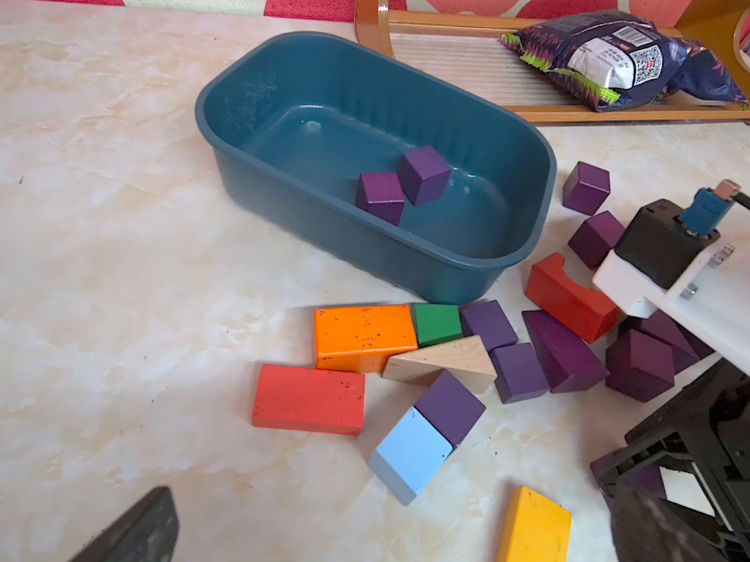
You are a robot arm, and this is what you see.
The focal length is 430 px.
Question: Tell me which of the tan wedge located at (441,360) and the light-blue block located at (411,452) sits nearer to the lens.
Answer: The light-blue block.

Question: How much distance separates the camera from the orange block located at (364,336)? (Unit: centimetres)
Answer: About 25.0 centimetres.

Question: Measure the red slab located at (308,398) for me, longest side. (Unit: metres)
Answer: About 0.060 metres.

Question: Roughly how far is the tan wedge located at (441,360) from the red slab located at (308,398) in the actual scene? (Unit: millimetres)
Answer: About 78 millimetres.

